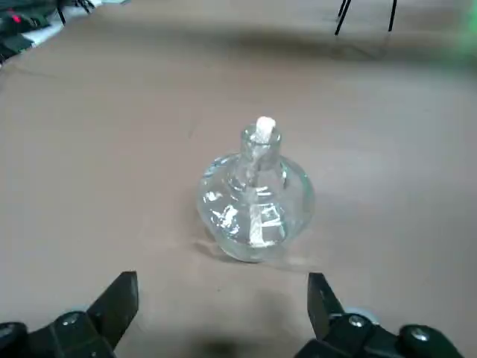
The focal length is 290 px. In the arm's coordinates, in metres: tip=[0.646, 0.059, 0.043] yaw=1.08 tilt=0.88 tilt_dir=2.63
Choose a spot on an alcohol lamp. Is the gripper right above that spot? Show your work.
Alcohol lamp: pixel (256, 201)
Spot straight below the gripper: (225, 305)
Gap right in the picture ≈ 0.019 m
Gap up in the picture ≈ 0.050 m
Picture right, in the arm's axes = (cos(yaw), sin(yaw)) = (cos(1.08), sin(1.08)) = (0.471, 0.882)
Picture up, in the arm's axes = (-sin(yaw), cos(yaw)) = (-0.882, 0.471)
Move = gap right * picture right + gap up * picture up = 0.019 * (0.471, 0.882) + 0.050 * (-0.882, 0.471) = (-0.035, 0.040) m
Goal = tip + move = (0.646, 0.059) + (-0.035, 0.040) = (0.611, 0.099) m
Length of the move = sqrt((-0.035)^2 + 0.040^2) = 0.053 m
Lined up (within 0.02 m)? 0.053 >= 0.02, so no
